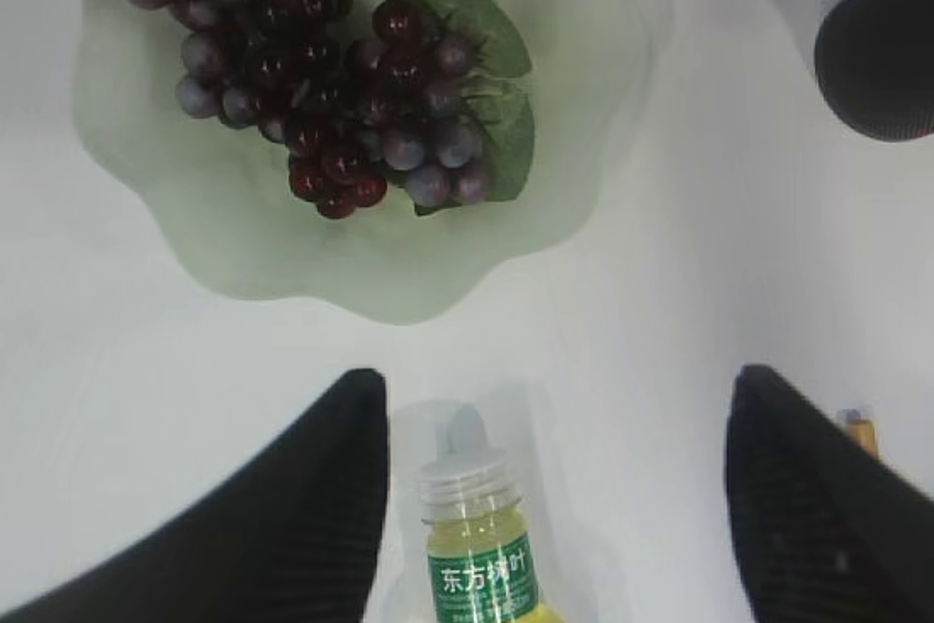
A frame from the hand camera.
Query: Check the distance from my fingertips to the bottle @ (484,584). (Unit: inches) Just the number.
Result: 8.8
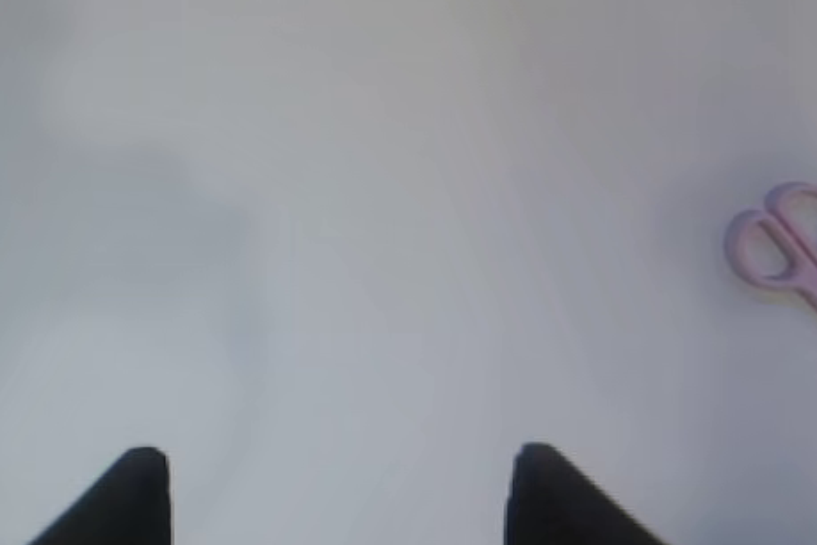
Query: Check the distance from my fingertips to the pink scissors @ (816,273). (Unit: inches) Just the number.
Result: 13.2
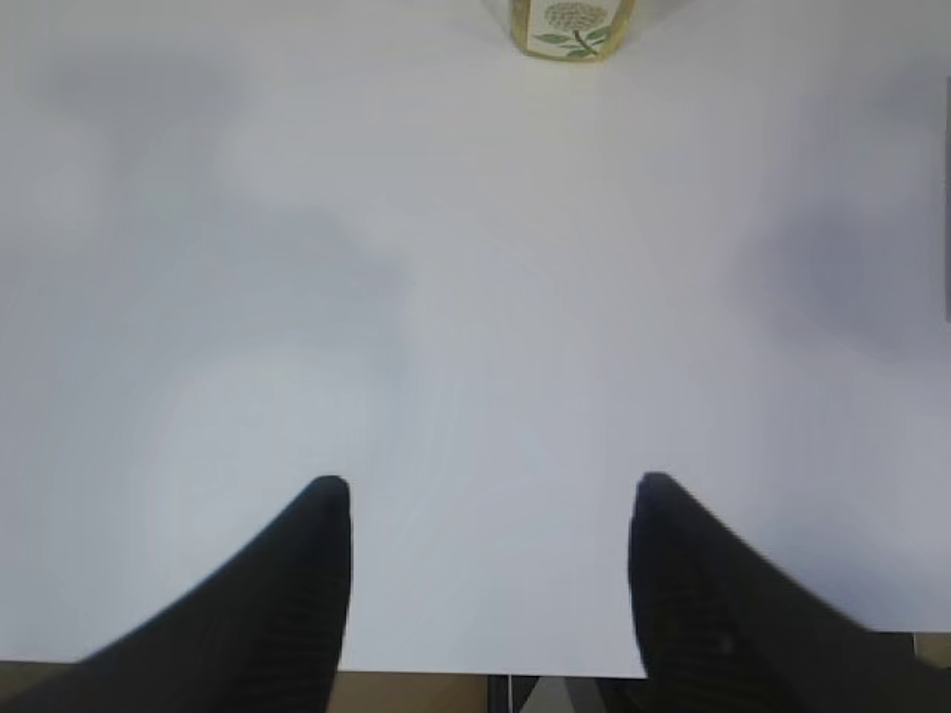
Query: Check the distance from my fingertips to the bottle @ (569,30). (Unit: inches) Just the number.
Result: 11.7
